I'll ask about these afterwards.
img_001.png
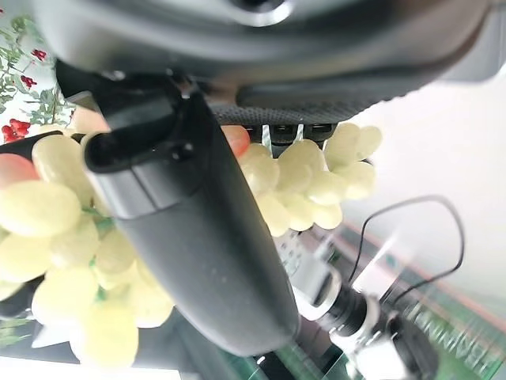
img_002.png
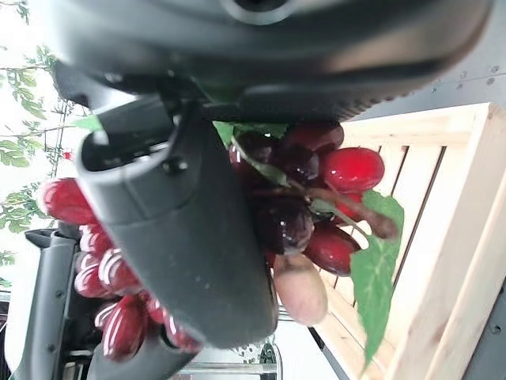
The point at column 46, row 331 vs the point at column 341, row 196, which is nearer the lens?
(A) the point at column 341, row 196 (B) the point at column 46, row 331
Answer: A
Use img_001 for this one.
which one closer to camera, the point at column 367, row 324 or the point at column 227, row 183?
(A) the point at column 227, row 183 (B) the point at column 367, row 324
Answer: A
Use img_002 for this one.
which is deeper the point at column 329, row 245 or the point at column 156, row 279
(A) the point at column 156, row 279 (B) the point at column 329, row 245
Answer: B
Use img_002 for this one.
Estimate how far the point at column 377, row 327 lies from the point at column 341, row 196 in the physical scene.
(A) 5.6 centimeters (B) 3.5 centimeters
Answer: A
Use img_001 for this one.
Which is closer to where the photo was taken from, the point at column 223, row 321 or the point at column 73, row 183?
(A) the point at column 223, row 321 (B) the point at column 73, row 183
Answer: A
